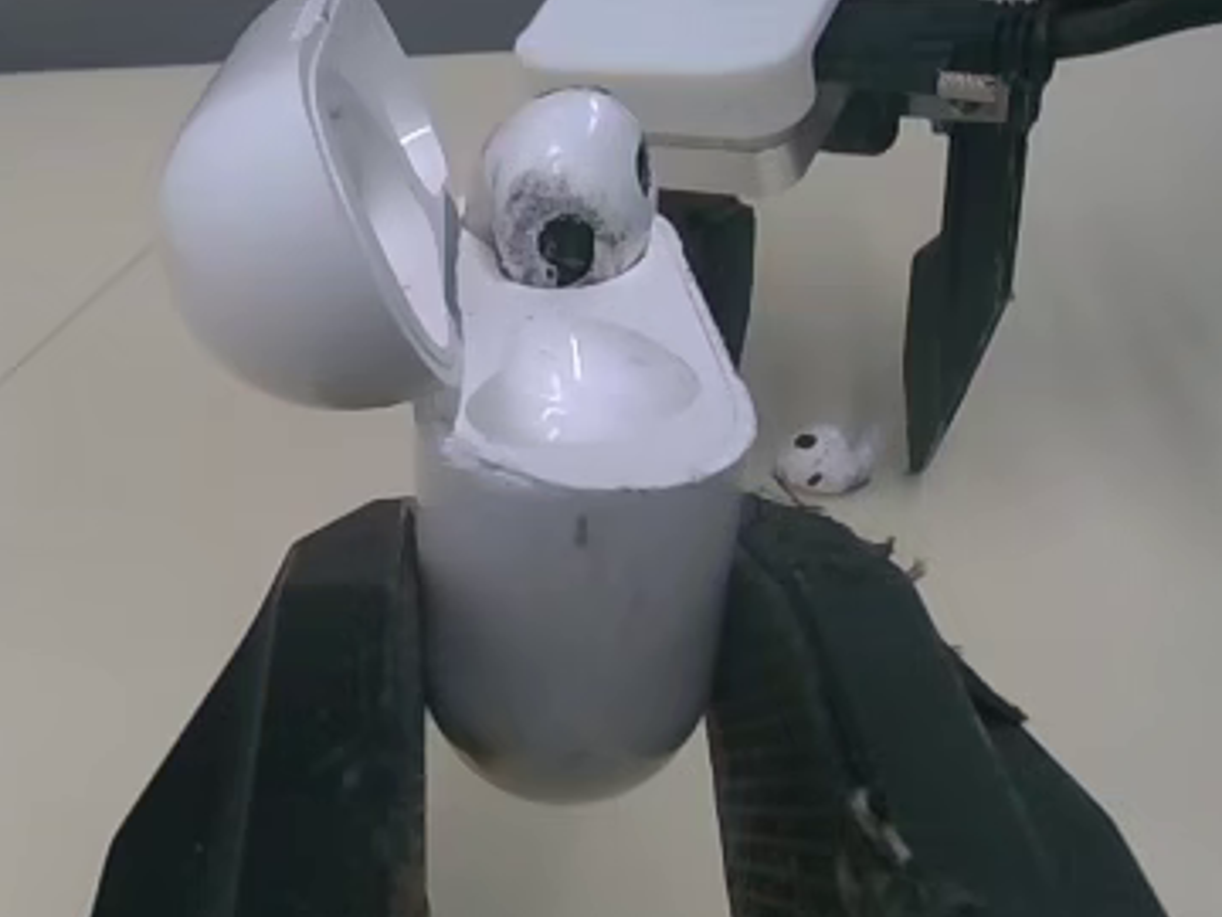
**Say the depth of the lid near <303, 202>. I need it in metres. Just the number.**
0.073

**Compute the depth of the white earbud near <561, 202> in camera coordinates. I need it in metres. Just the number.**
0.085

**the white earbud near <561, 202>, width
I need it in metres. Just the number.**
0.012

**Can you measure the lid near <303, 202> to the white earbud near <561, 202> (metres)? Just the number.**
0.019

